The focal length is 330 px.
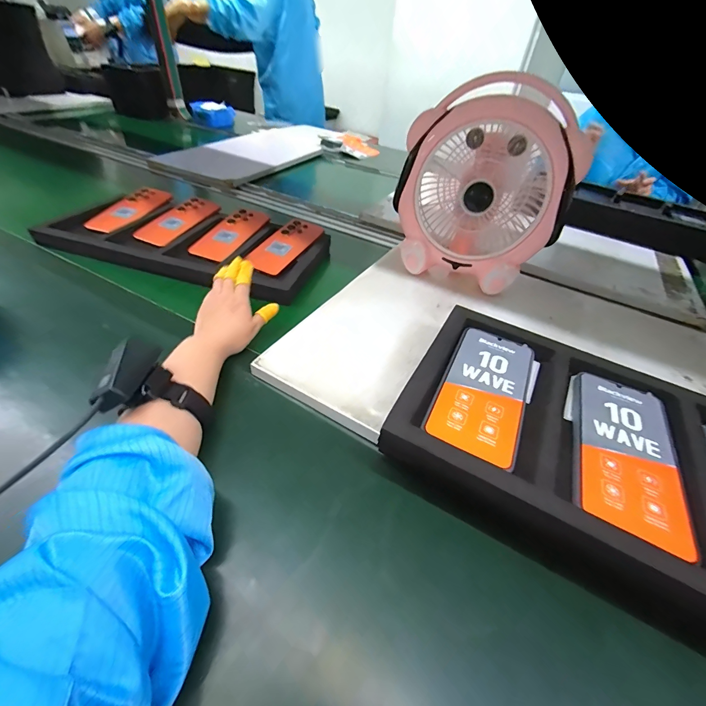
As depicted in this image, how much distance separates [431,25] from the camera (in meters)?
1.91

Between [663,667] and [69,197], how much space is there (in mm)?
1924

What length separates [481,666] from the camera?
243 millimetres

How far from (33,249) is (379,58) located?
7.787 feet

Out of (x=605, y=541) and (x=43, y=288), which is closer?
(x=605, y=541)

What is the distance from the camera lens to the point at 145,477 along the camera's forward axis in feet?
0.80

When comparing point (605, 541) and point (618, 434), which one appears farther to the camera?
point (618, 434)

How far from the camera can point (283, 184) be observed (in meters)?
1.23

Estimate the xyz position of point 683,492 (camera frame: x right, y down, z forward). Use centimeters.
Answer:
(26.0, 11.0, 26.3)

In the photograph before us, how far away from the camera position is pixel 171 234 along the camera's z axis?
645 millimetres

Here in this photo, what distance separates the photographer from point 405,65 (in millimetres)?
2119

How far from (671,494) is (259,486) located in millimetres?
345

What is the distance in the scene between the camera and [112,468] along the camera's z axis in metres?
0.24

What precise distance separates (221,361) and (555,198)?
0.50m

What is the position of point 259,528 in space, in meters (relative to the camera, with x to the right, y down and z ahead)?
(-0.084, 0.157, 0.298)

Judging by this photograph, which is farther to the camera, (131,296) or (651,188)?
(651,188)

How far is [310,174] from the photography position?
3.995 ft

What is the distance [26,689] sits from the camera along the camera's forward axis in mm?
144

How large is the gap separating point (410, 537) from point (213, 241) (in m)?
0.59

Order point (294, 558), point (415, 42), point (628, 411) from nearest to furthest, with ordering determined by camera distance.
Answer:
1. point (294, 558)
2. point (628, 411)
3. point (415, 42)

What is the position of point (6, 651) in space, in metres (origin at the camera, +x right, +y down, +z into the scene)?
(-0.173, 0.149, 0.167)

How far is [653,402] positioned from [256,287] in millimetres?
509

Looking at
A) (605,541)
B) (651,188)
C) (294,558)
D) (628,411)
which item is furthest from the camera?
(651,188)
